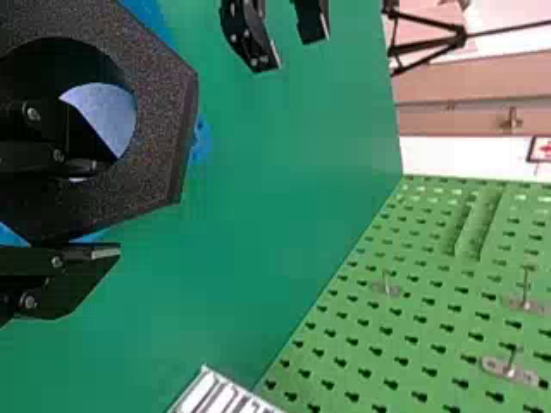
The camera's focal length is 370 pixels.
**Question:** Next: depth of pixel <474, 188> minus depth of pixel <340, 157>. Answer in mm. Just the number.
**Answer:** 162

**Question:** Depth of the black stand at <458, 36> from the viewer in mm? Just the number.
**Answer:** 1147

**Question:** What is the range offset of pixel <400, 110> behind pixel <424, 179> in mm? Just the number.
**Answer:** 743

**Question:** What is the depth value of pixel <173, 393> in mm? Just the number.
**Answer:** 555

**Question:** Is pixel <445, 116> nearer the camera than pixel <460, 281>, or is it the reverse?
**Answer:** pixel <460, 281>

**Question:** What's the straight distance from pixel <424, 179> over to the black stand at <458, 36> in mm? Just the number.
**Answer:** 460

**Question:** Pixel <460, 281> from pixel <445, 116>, distance in mm? Just the number.
**Answer:** 1113

